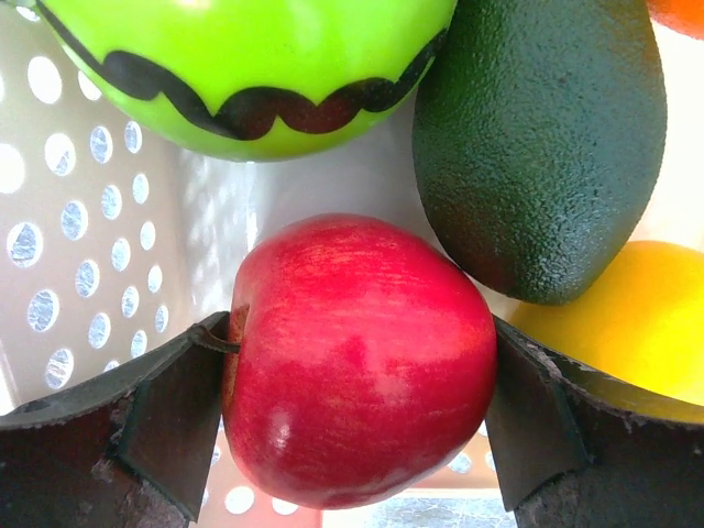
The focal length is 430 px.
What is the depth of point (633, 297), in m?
0.111
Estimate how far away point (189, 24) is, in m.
0.060
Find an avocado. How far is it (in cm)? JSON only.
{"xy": [541, 120], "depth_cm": 9.0}
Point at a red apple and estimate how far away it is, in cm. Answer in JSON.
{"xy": [360, 376], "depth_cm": 8.8}
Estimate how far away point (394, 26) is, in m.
0.069
